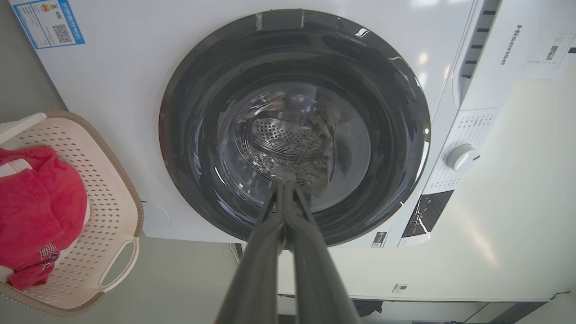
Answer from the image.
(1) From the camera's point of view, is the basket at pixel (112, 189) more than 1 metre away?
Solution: no
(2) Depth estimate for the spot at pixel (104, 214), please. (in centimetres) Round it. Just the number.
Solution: 44
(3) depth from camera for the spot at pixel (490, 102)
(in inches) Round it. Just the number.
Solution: 14
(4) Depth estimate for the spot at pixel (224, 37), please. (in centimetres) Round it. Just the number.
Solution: 30
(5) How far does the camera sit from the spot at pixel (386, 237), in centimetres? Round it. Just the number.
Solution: 55
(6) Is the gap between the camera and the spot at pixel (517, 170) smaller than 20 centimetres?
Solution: no
